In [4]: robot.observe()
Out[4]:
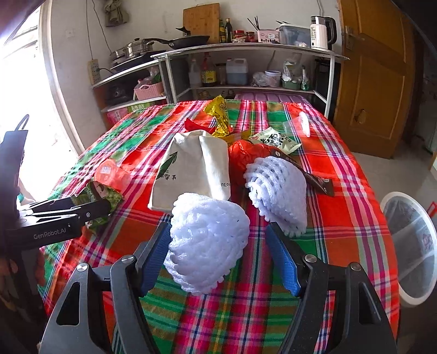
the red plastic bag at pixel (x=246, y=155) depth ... 15.6 cm
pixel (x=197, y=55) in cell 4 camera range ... 98.1 cm
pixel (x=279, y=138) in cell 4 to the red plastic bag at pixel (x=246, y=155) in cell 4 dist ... 11.7 cm
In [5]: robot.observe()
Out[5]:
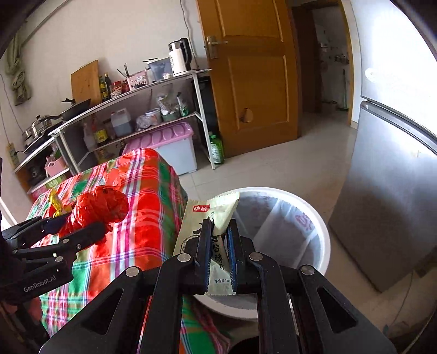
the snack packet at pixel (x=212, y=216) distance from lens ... 12.5 cm
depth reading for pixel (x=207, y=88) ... 108.7 cm
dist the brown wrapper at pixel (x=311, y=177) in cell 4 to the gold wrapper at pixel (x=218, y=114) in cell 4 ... 14.2 cm
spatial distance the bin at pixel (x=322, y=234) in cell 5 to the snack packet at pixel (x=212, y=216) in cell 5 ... 19.4 cm
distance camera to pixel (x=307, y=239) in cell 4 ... 13.6 cm
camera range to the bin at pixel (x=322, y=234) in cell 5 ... 21.3 cm
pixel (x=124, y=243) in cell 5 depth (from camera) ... 20.5 cm
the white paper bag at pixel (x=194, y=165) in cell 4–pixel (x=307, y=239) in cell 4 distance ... 12.6 cm
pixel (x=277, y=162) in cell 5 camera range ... 122.5 cm
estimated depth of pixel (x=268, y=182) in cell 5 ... 106.6 cm
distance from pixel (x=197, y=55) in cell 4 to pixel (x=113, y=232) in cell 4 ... 130.7 cm
